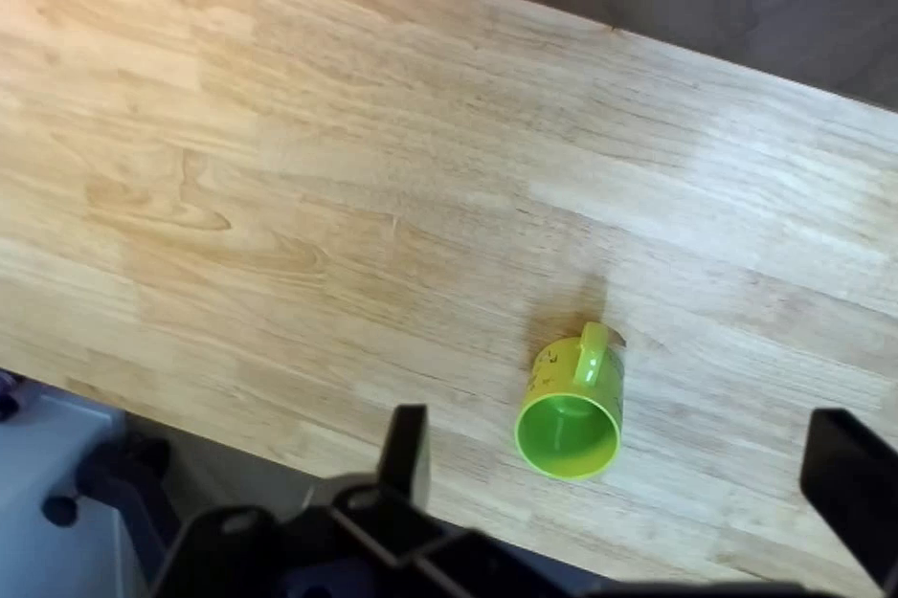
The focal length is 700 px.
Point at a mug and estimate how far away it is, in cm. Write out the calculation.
Pixel: (568, 424)
Opposite edges: (566, 479), (571, 338)
Size in pixels = √((571 − 566)² + (479 − 338)²) = 141 px
Actual size ≈ 12.0 cm
Distance from the camera = focal length × actual size ÷ size in pixels = 700 × 12.0 ÷ 141 = 59.6 cm
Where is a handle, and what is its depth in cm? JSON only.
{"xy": [594, 341], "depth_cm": 55.5}
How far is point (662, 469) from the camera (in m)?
0.674
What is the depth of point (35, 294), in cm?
72.3
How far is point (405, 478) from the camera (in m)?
0.124
